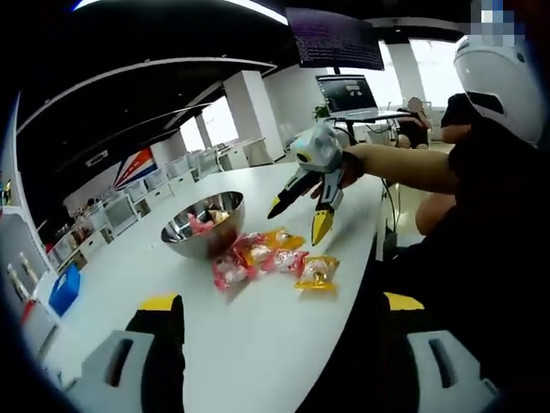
What is the depth value of pixel (174, 229)?
A. 0.18 metres B. 0.38 metres
B
I want to know how far pixel (273, 80) is from the camera.
A. 4.32 metres B. 9.27 metres C. 2.02 metres
A
In this image, is pixel (183, 131) over 3 metres away from the camera?
A. Yes B. No
A
What's the range from the camera to pixel (135, 155)?
A. 11.27 metres B. 5.66 metres
B
How far from the camera would you say pixel (206, 121) is?
A. 5.36 metres B. 8.04 metres
A
Let me know whether pixel (241, 109) is farther from the camera than 1.8 metres.
A. Yes B. No
A
How far away from the viewer does pixel (253, 348) sit?
A. 0.17 metres B. 0.26 metres
A
